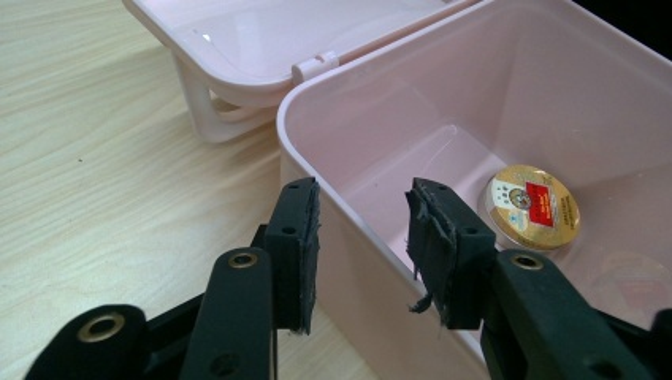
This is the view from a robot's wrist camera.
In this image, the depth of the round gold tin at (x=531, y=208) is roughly 25.2cm.
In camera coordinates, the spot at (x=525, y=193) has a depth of 25.8cm.
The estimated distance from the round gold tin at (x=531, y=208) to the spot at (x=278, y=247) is 23.8cm.
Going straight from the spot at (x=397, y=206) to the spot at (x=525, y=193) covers 9.7cm.
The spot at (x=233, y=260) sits 6.8cm from the camera.
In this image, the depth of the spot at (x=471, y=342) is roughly 8.3cm.
